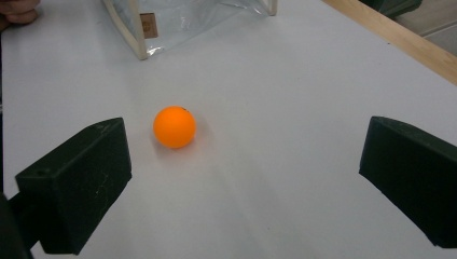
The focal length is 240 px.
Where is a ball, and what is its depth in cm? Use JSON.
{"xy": [174, 126], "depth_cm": 20.9}
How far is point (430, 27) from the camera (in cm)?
167.9
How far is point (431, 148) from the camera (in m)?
0.064
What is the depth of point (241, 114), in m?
0.262
